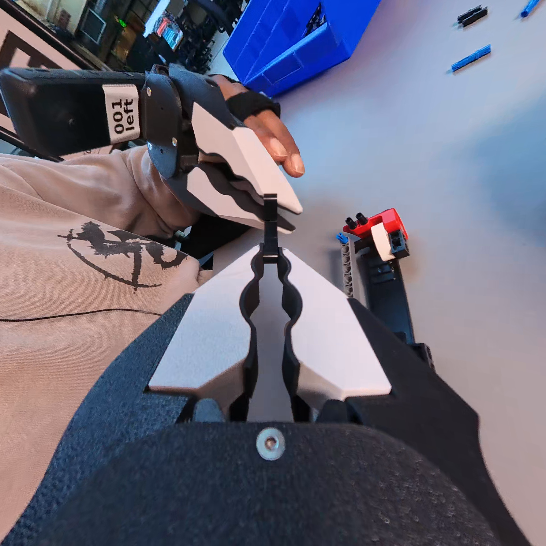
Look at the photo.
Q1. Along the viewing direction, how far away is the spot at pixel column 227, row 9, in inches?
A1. Measured from the camera, the spot at pixel column 227, row 9 is 88.3 inches away.

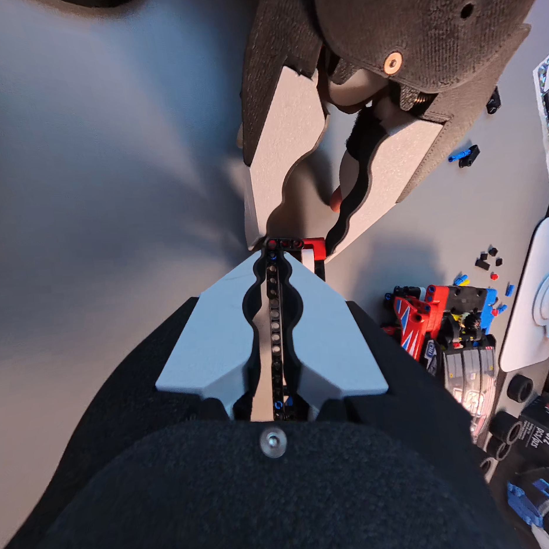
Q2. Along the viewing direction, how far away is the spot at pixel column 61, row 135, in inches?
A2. Measured from the camera, the spot at pixel column 61, row 135 is 4.8 inches away.

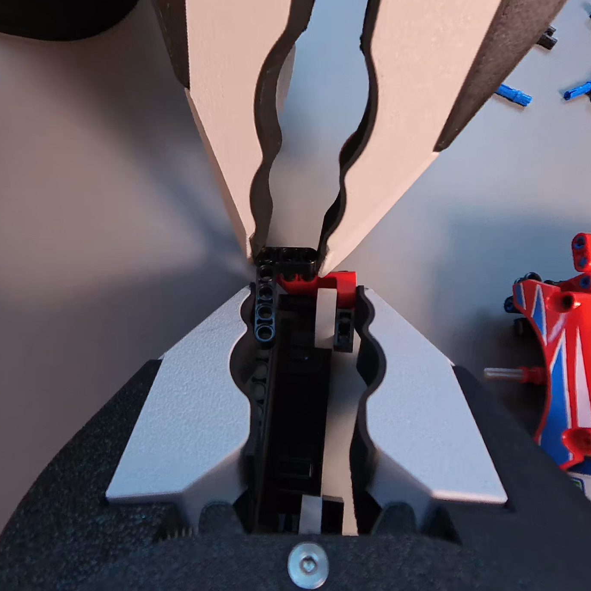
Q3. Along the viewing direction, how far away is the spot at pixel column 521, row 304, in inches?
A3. Measured from the camera, the spot at pixel column 521, row 304 is 5.3 inches away.

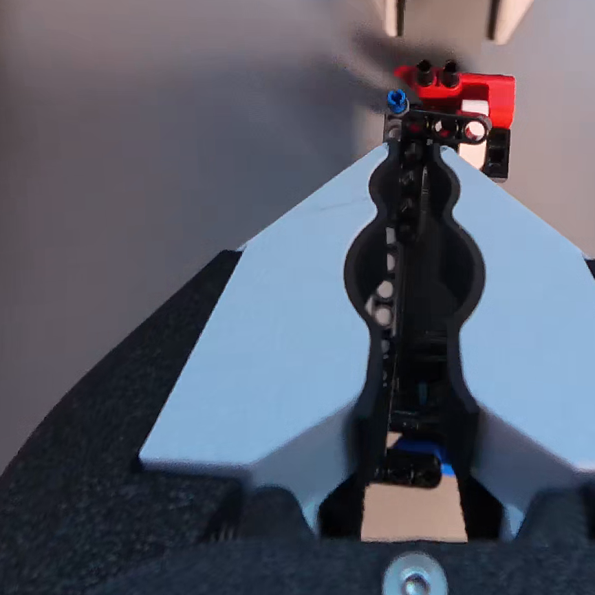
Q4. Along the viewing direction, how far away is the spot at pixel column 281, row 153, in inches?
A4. Measured from the camera, the spot at pixel column 281, row 153 is 7.4 inches away.

